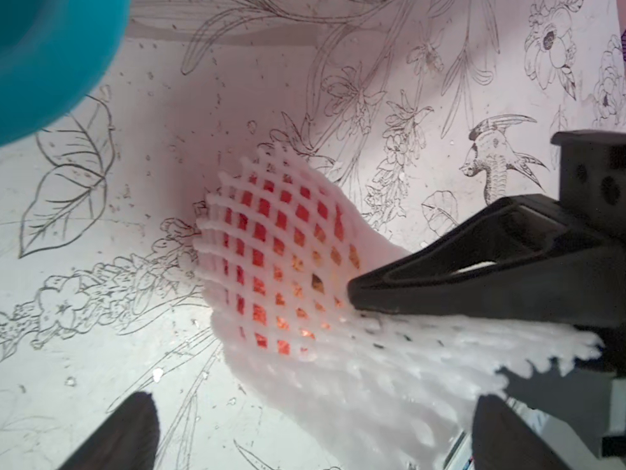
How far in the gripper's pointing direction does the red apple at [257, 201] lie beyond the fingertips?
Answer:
In the pointing direction, the distance still to close between the jaws and the red apple at [257, 201] is 0.089 m.
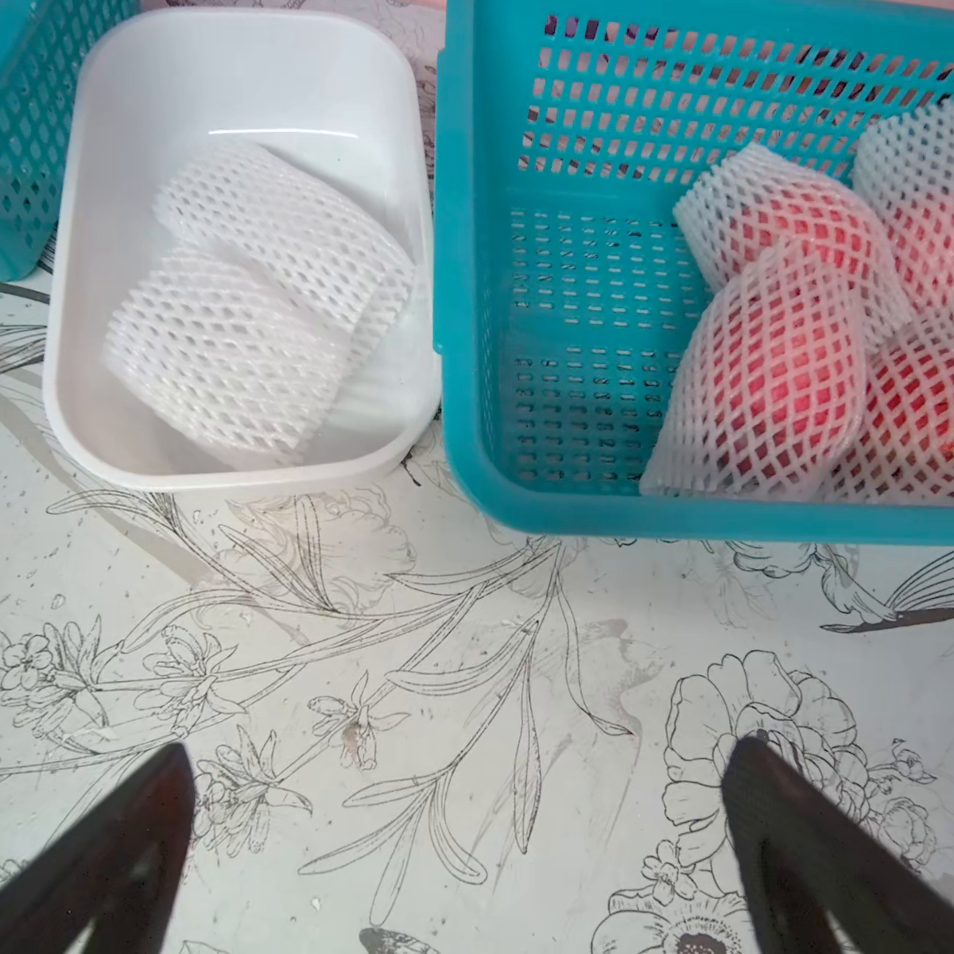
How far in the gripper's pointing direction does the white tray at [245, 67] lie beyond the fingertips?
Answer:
In the pointing direction, the distance still to close between the jaws and the white tray at [245, 67] is 0.306 m.
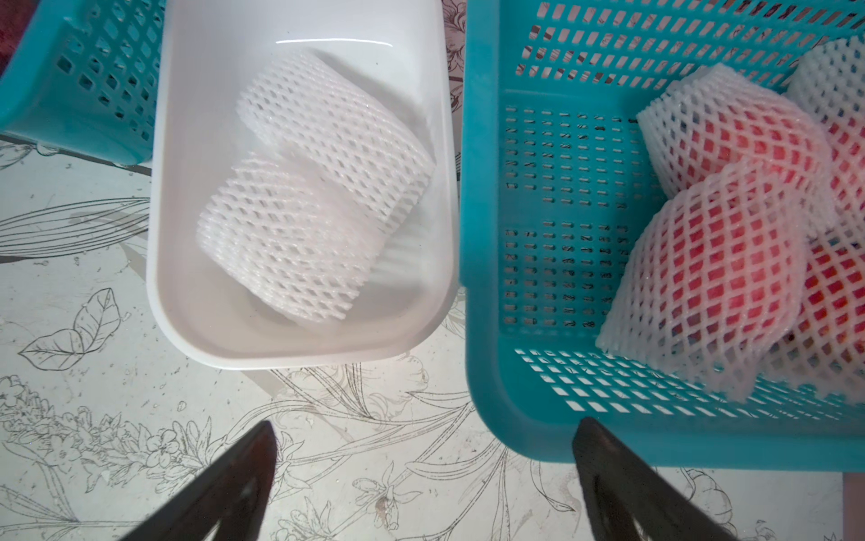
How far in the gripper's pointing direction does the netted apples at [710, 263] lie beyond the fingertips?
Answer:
In the pointing direction, the distance still to close between the jaws and the netted apples at [710, 263] is 0.089 m.
